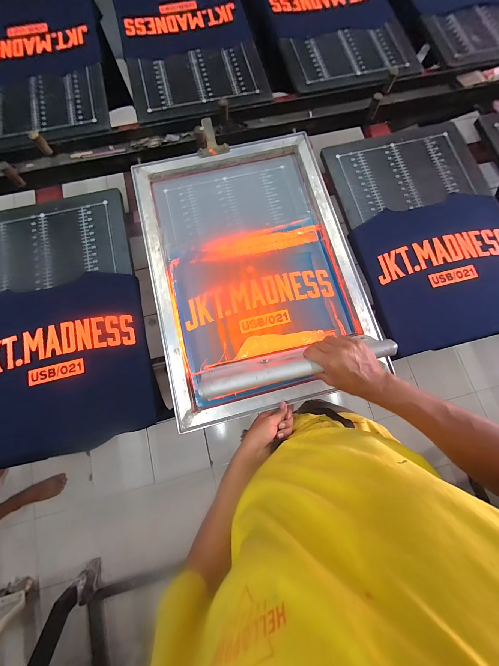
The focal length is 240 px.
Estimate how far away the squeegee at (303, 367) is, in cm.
43.7
